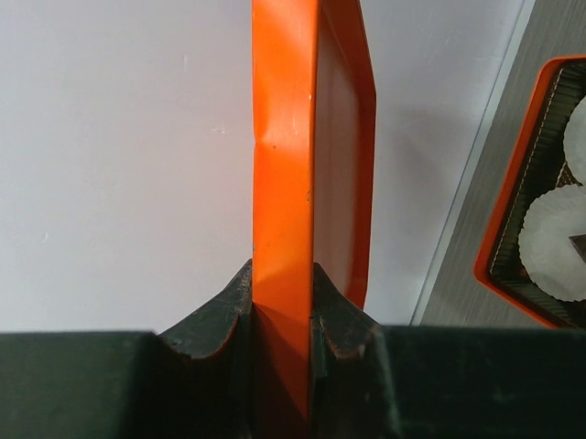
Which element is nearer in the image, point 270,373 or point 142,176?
point 270,373

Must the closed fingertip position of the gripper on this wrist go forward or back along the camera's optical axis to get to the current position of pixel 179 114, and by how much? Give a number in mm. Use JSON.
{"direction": "forward", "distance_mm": 233}

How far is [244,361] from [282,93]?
63 millimetres

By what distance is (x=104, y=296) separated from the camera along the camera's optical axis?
0.43 m

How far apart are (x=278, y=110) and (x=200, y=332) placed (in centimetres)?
5.3

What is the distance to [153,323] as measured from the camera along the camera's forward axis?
1.495ft

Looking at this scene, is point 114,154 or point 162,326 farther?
point 162,326

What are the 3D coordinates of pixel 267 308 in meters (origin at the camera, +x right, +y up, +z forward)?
(-0.006, -0.022, 0.096)

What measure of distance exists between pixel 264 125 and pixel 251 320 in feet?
0.16

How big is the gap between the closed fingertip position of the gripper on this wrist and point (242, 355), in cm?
6.6

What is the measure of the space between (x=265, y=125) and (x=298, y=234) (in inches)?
1.07

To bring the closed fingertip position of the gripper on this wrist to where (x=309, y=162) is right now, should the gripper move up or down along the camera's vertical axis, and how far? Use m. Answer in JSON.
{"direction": "up", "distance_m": 0.032}

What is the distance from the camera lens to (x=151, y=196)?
0.40 metres

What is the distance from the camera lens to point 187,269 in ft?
1.45

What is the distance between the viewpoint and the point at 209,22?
1.180 ft

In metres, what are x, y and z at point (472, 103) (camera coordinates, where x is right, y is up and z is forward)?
(0.208, 0.134, 0.459)

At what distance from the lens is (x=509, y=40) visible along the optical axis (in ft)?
1.42

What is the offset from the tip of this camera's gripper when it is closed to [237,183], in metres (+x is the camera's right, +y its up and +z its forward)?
(-0.055, 0.057, 0.272)

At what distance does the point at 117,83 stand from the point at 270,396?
1.151 ft

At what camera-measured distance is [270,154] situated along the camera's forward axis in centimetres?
9.4

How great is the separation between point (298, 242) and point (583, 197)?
323 millimetres

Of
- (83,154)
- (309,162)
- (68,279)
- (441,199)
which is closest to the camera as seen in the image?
(309,162)

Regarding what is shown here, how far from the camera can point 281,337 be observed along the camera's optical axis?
0.10 metres

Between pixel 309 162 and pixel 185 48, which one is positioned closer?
pixel 309 162

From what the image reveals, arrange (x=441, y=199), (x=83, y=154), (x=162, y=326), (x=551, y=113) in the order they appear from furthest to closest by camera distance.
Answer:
(x=441, y=199) > (x=162, y=326) > (x=83, y=154) > (x=551, y=113)

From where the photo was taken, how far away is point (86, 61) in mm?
349

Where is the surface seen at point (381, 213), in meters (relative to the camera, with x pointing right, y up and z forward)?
(0.107, 0.007, 0.482)
